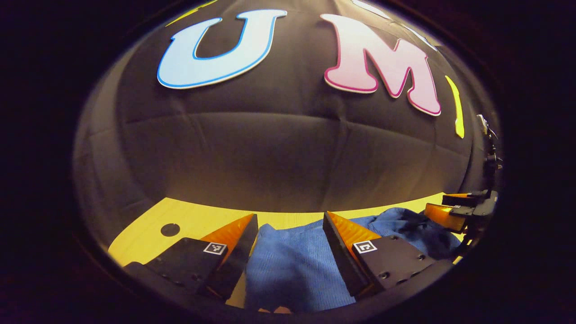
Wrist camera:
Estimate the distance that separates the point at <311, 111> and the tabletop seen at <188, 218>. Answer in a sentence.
The estimated distance from the tabletop seen at <188, 218> to the point at <311, 111> is 0.386 m.
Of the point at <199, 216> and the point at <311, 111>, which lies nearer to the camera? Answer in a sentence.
Of the point at <311, 111> and the point at <199, 216>, the one nearer the lens is the point at <311, 111>.
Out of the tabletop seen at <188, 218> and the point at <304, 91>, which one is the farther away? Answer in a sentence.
Comparing how far the tabletop seen at <188, 218> and the point at <304, 91> are from the camera, the farther is the tabletop seen at <188, 218>.
